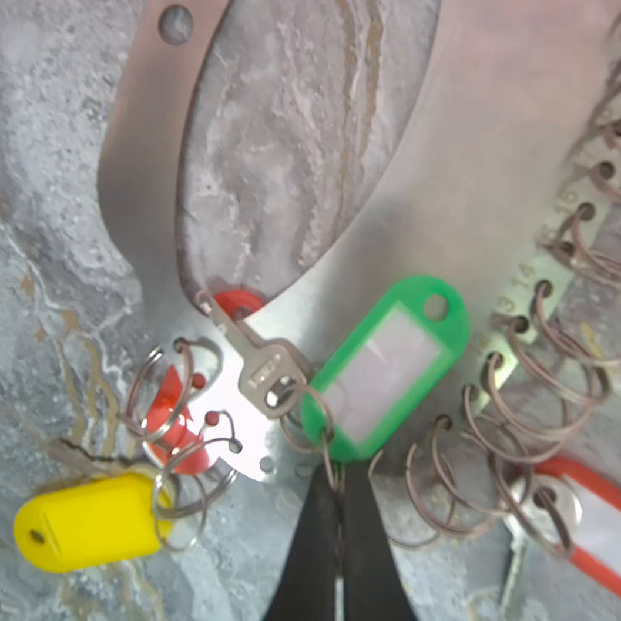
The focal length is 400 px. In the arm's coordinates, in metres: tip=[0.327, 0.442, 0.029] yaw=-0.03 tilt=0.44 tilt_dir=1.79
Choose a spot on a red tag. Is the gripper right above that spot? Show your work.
Red tag: pixel (618, 539)
Where the gripper would land: (338, 460)
Error right in the picture ≈ 0.070 m
Error up in the picture ≈ -0.015 m
Picture right, in the arm's axes = (cos(yaw), sin(yaw)) = (cos(-0.03), sin(-0.03)) = (1.000, -0.030)
Picture up, in the arm's axes = (-sin(yaw), cos(yaw)) = (0.030, 1.000)
Move = error right × picture right + error up × picture up = 0.070 × (1.000, -0.030) + (-0.015) × (0.030, 1.000) = (0.070, -0.017) m
Target = tip + move = (0.327, 0.442) + (0.070, -0.017) = (0.397, 0.425) m
Distance to move = √(0.070² + (-0.017)²) = 0.072 m
Lined up (within 0.02 m)? 0.072 ≥ 0.02, so no
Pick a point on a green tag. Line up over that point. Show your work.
Green tag: pixel (386, 367)
Where the gripper would land: (338, 460)
Error right in the picture ≈ 0.013 m
Error up in the picture ≈ 0.026 m
Picture right, in the arm's axes = (cos(yaw), sin(yaw)) = (cos(-0.03), sin(-0.03)) = (1.000, -0.030)
Picture up, in the arm's axes = (-sin(yaw), cos(yaw)) = (0.030, 1.000)
Move = error right × picture right + error up × picture up = 0.013 × (1.000, -0.030) + 0.026 × (0.030, 1.000) = (0.014, 0.026) m
Target = tip + move = (0.327, 0.442) + (0.014, 0.026) = (0.341, 0.468) m
Distance to move = √(0.014² + 0.026²) = 0.030 m
Lined up before moving (within 0.02 m)? 0.030 ≥ 0.02, so no
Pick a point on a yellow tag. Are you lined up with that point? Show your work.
Yellow tag: pixel (89, 520)
Where the gripper would land: (338, 460)
Error right in the picture ≈ -0.068 m
Error up in the picture ≈ -0.018 m
Picture right, in the arm's axes = (cos(yaw), sin(yaw)) = (cos(-0.03), sin(-0.03)) = (1.000, -0.030)
Picture up, in the arm's axes = (-sin(yaw), cos(yaw)) = (0.030, 1.000)
Move = error right × picture right + error up × picture up = -0.068 × (1.000, -0.030) + (-0.018) × (0.030, 1.000) = (-0.069, -0.016) m
Target = tip + move = (0.327, 0.442) + (-0.069, -0.016) = (0.258, 0.426) m
Distance to move = √((-0.069)² + (-0.016)²) = 0.071 m
Lined up (within 0.02 m)? 0.071 ≥ 0.02, so no
